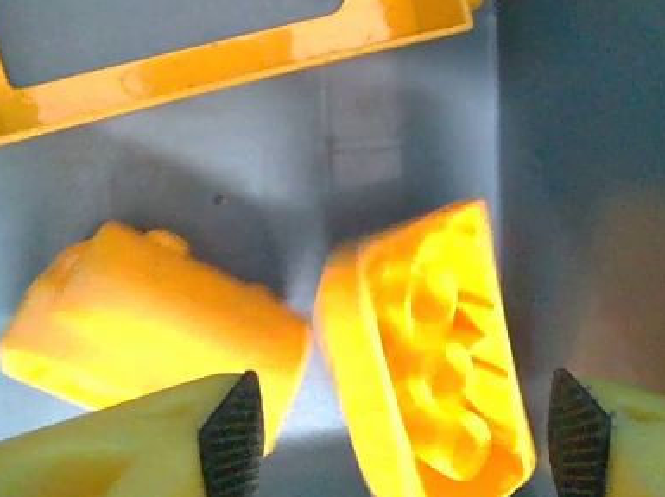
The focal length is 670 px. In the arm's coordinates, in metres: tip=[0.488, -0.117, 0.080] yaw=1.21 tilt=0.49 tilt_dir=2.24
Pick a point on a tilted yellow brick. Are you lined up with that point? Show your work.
Tilted yellow brick: at (432, 397)
Where the gripper would land: (335, 300)
Error right in the image ≈ 0.013 m
Error up in the image ≈ -0.011 m
Image right, in the arm's axes = (cos(yaw), sin(yaw)) = (cos(1.21), sin(1.21)) = (0.353, 0.936)
Image up, in the arm's axes = (-sin(yaw), cos(yaw)) = (-0.936, 0.353)
Move = error right × image right + error up × image up = 0.013 × (0.353, 0.936) + (-0.011) × (-0.936, 0.353) = (0.015, 0.008) m
Goal = tip + move = (0.488, -0.117) + (0.015, 0.008) = (0.503, -0.109) m
Length of the move = √(0.015² + 0.008²) = 0.017 m
Lined up (within 0.02 m)? 0.017 < 0.02, so yes
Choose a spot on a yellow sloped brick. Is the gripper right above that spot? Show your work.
Yellow sloped brick: at (147, 328)
Where the gripper would land: (335, 300)
Error right in the image ≈ -0.038 m
Error up in the image ≈ 0.004 m
Image right, in the arm's axes = (cos(yaw), sin(yaw)) = (cos(1.21), sin(1.21)) = (0.353, 0.936)
Image up, in the arm's axes = (-sin(yaw), cos(yaw)) = (-0.936, 0.353)
Move = error right × image right + error up × image up = -0.038 × (0.353, 0.936) + 0.004 × (-0.936, 0.353) = (-0.017, -0.034) m
Goal = tip + move = (0.488, -0.117) + (-0.017, -0.034) = (0.471, -0.151) m
Length of the move = √((-0.017)² + (-0.034)²) = 0.038 m
Lined up (within 0.02 m)? 0.038 ≥ 0.02, so no
